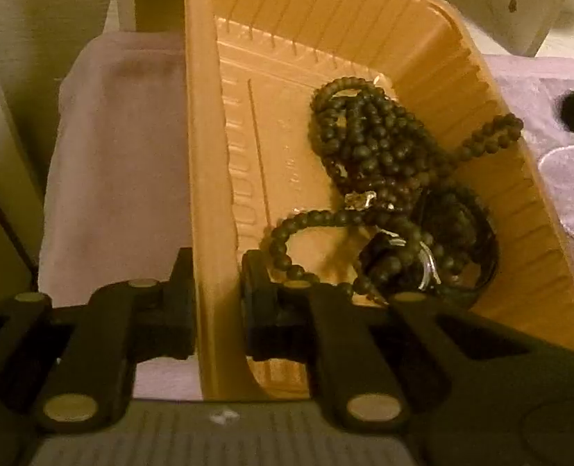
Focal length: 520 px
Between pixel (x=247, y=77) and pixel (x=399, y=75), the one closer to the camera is pixel (x=247, y=77).
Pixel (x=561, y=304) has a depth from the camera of 212 millimeters.
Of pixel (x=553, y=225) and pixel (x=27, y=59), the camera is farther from pixel (x=27, y=59).
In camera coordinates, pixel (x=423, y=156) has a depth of 286 millimeters.
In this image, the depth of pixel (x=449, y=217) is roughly 258 millimeters.
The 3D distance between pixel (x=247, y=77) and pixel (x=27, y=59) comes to 323 millimeters.
